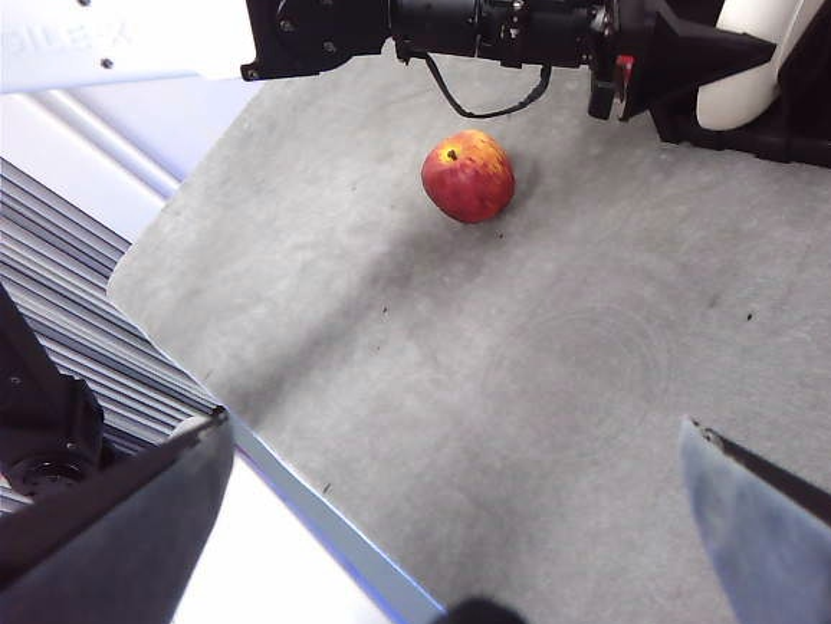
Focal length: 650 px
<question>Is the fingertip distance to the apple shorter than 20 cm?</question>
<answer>no</answer>
